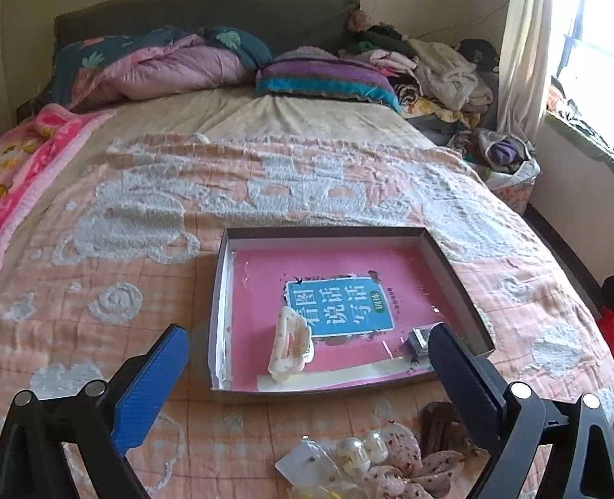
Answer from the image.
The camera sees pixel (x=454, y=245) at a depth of 47 cm.
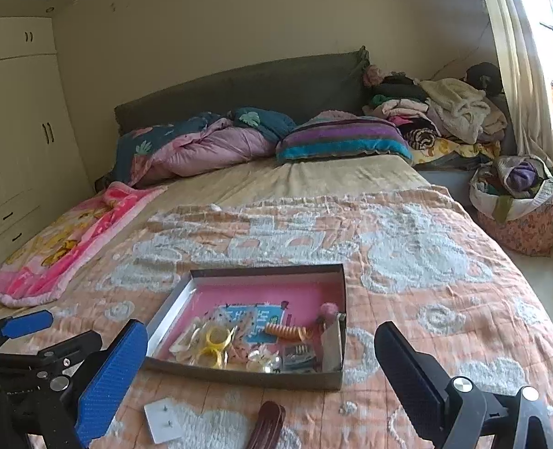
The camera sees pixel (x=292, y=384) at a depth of 30 cm.
